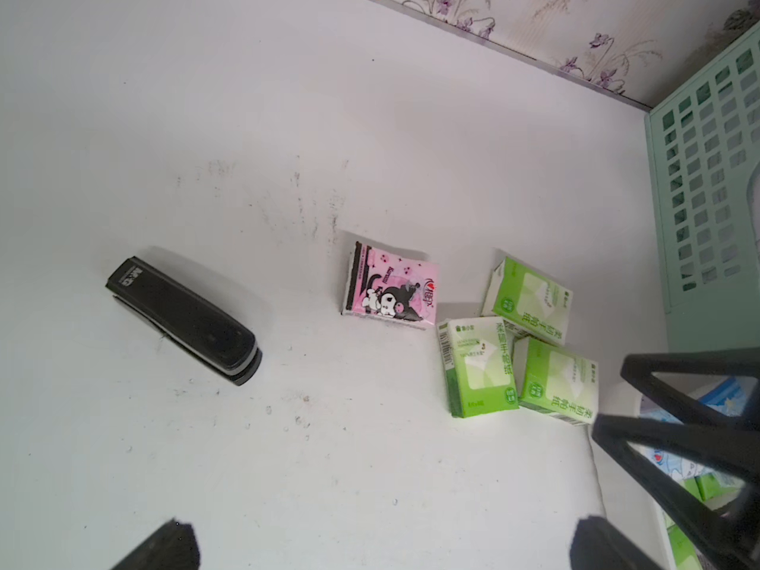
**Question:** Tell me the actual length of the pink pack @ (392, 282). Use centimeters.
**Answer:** 7.1

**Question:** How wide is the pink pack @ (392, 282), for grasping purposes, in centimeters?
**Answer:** 5.0

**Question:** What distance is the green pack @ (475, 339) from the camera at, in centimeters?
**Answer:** 32.4

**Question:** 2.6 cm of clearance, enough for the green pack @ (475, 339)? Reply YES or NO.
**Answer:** NO

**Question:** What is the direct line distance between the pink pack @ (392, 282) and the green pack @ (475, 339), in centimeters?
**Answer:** 8.0

